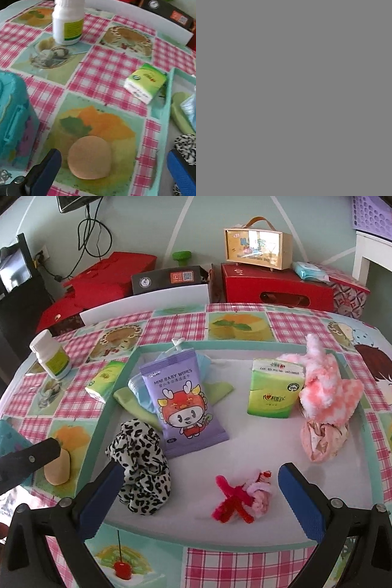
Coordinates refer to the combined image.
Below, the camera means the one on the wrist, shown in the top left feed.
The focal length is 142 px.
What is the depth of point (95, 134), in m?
0.17
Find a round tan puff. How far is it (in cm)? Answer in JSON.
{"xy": [89, 157], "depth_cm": 14.6}
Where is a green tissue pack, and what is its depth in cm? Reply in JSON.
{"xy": [145, 82], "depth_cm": 20.1}
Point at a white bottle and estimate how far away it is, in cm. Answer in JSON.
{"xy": [68, 17], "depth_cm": 18.5}
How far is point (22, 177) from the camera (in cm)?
6.9
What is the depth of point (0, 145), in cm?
7.0
